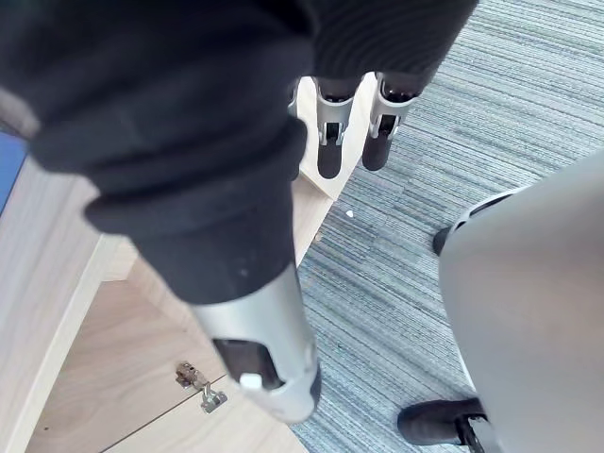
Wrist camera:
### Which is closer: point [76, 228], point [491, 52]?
Point [76, 228].

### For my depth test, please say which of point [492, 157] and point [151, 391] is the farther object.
Point [492, 157].

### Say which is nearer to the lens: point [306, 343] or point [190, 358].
Point [306, 343].

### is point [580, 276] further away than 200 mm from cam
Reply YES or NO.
NO.

